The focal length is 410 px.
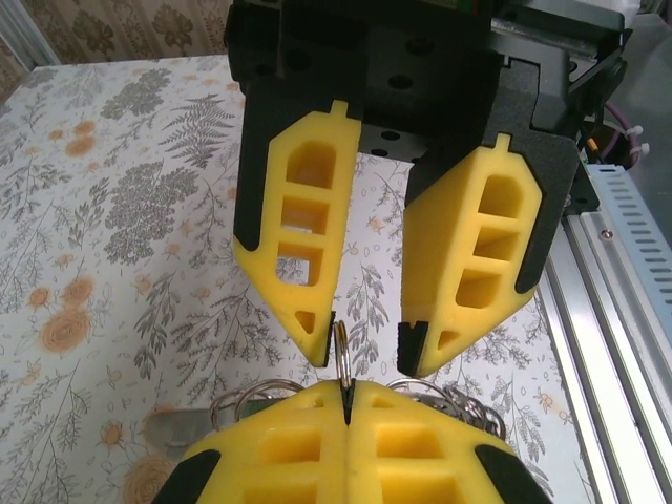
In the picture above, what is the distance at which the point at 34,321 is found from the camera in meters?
0.384

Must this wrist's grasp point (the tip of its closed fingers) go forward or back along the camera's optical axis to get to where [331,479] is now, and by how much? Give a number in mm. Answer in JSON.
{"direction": "back", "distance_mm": 37}

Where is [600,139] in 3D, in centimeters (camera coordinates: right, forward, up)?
(30.2, 47.0, 13.2)

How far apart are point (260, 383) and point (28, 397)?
0.659 ft

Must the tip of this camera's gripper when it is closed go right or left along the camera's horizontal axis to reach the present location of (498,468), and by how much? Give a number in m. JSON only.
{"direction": "right", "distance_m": 0.021}

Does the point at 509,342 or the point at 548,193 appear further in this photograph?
the point at 509,342

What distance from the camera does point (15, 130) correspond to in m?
0.572

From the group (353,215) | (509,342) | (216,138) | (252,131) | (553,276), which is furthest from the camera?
(216,138)

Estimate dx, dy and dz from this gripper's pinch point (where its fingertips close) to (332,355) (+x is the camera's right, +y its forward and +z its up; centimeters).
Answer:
(-0.8, 24.7, -5.1)

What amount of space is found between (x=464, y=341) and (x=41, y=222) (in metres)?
0.519

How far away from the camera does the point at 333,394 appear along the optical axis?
0.273ft

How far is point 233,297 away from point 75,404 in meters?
0.153

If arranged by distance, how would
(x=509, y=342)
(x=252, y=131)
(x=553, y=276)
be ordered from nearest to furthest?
(x=252, y=131) < (x=509, y=342) < (x=553, y=276)

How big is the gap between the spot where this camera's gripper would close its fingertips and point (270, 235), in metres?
0.042

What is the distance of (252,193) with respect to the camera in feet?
0.305

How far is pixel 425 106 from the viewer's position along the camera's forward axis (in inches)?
4.74

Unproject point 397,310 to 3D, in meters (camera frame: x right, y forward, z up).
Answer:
(0.051, 0.362, -0.051)

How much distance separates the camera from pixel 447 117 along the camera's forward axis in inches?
4.81

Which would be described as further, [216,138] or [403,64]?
[216,138]

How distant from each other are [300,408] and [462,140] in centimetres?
7.7

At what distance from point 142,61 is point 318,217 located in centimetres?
70.8

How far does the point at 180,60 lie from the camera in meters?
0.650

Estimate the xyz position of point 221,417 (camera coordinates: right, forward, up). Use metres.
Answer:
(-0.093, 0.318, -0.129)

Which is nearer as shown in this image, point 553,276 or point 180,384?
point 180,384

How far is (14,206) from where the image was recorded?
1.579ft

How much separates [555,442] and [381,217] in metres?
0.245

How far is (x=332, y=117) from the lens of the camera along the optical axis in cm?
9.3
